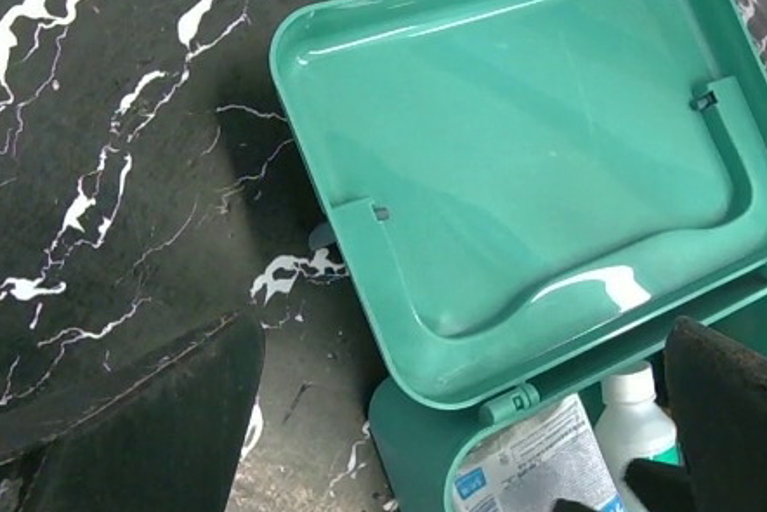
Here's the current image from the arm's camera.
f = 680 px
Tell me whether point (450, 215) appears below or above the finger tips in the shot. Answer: above
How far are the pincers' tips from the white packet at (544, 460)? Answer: 21.3 cm
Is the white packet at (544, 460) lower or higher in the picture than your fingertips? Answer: lower
